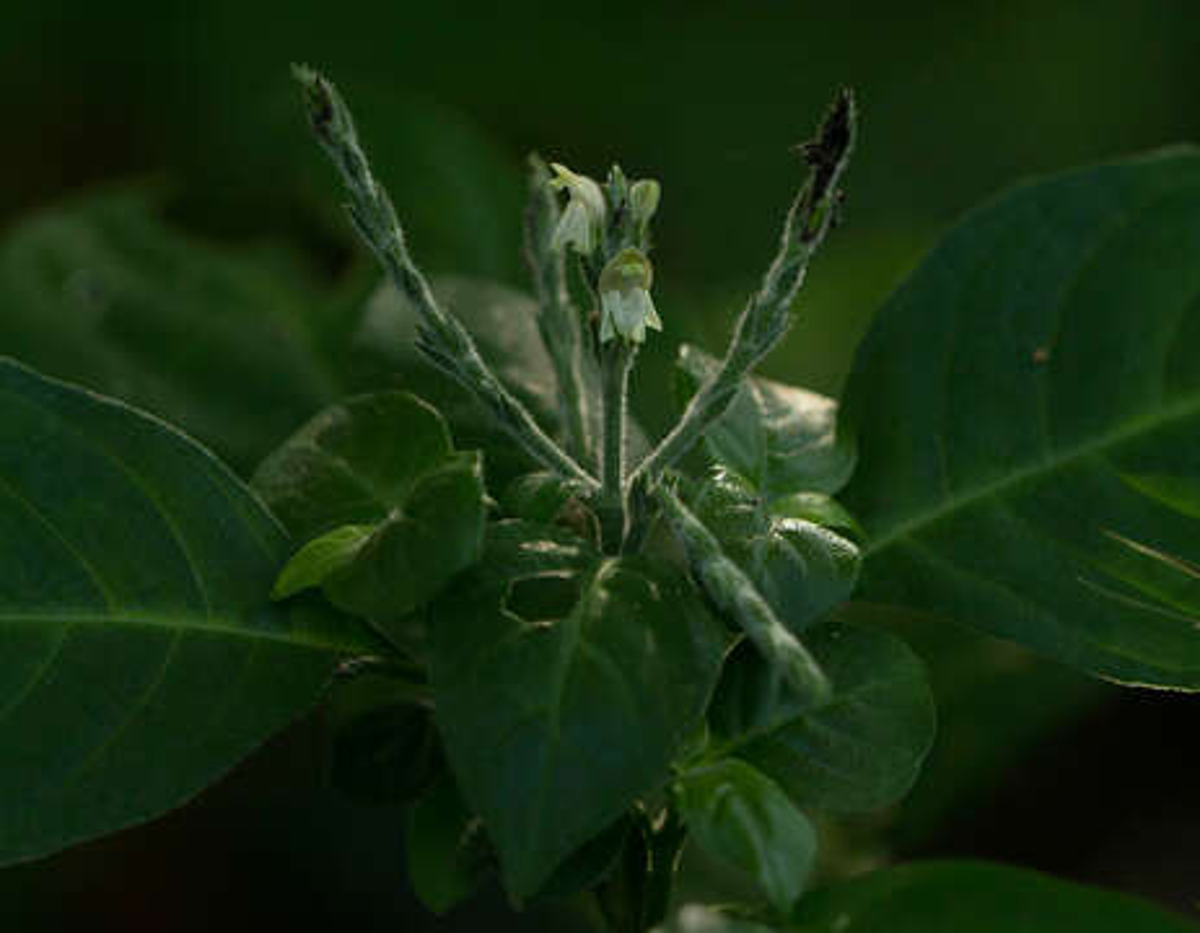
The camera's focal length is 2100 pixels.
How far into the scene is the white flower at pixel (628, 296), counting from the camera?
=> 25.2 centimetres
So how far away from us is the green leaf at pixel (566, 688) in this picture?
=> 23.6 centimetres
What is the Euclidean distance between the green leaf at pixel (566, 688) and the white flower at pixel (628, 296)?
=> 4.9 centimetres
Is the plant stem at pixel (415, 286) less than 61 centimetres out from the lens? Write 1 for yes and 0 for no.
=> 1
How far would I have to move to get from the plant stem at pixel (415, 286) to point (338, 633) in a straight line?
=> 4.9 centimetres
